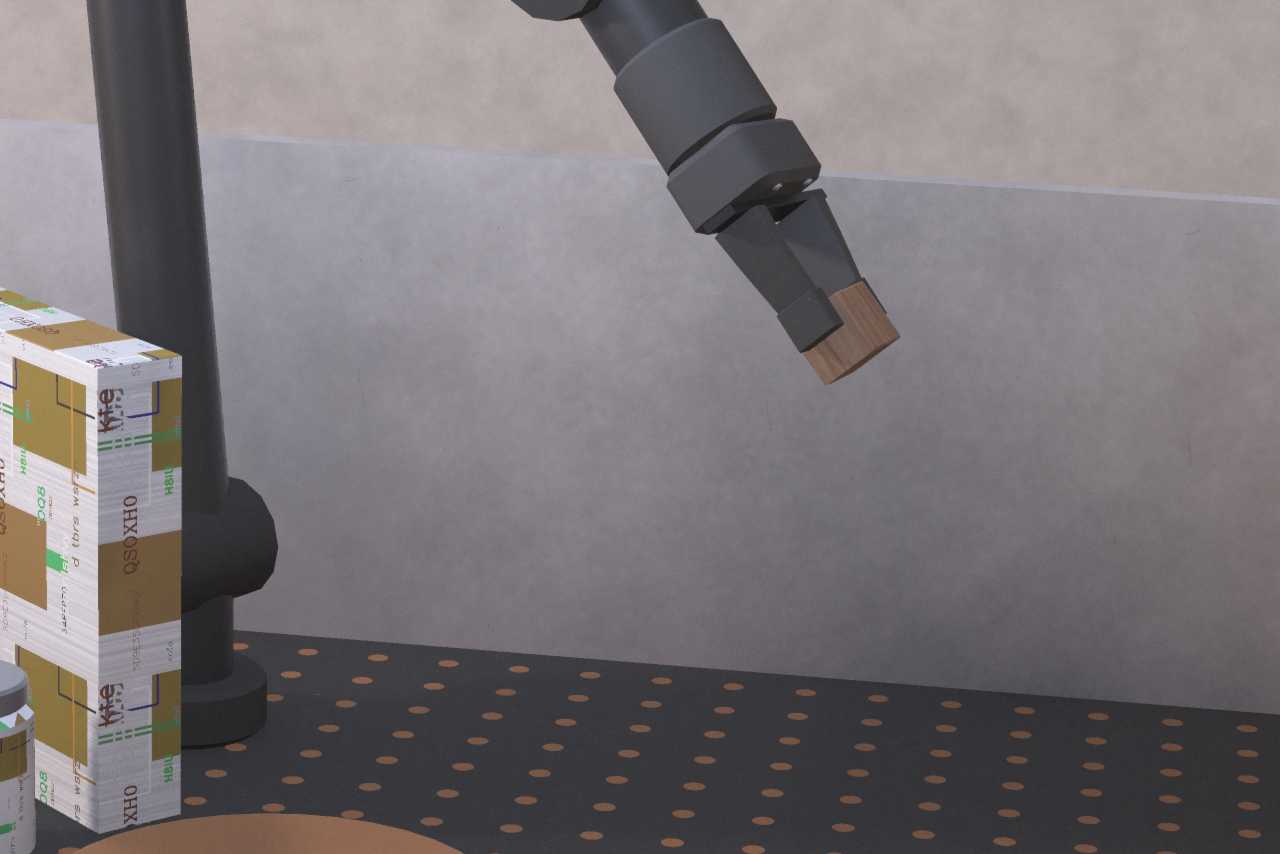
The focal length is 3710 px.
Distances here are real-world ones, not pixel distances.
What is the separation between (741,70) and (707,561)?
547 mm

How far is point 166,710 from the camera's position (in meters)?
2.095

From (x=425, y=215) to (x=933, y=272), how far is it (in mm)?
324

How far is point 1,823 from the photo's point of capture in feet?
6.601

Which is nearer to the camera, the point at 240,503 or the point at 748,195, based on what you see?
the point at 748,195

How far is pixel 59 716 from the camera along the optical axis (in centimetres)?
209.9

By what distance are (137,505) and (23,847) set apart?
197mm

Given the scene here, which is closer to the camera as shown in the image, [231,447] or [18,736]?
[18,736]

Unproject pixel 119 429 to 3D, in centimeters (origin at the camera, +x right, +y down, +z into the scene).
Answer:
(-28.5, 0.1, 203.2)

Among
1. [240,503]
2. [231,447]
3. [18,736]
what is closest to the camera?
[18,736]

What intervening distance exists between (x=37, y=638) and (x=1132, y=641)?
70.1 centimetres

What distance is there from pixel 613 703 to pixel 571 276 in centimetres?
27.1

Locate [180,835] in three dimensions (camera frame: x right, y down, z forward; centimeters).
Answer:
(-25.1, 22.3, 202.7)

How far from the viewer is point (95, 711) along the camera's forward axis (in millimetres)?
2067

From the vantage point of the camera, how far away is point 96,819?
6.835 feet

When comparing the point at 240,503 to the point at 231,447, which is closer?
the point at 240,503

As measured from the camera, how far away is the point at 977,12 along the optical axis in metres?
4.148

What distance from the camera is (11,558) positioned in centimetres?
211.7

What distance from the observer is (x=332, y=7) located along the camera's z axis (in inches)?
163.12

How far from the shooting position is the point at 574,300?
2.355 m

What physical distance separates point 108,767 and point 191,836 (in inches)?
3.12

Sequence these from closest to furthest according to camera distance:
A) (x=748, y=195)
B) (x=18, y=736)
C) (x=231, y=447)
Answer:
(x=748, y=195) → (x=18, y=736) → (x=231, y=447)

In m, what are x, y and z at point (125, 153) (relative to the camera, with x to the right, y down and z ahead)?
(-0.300, -0.160, 2.167)
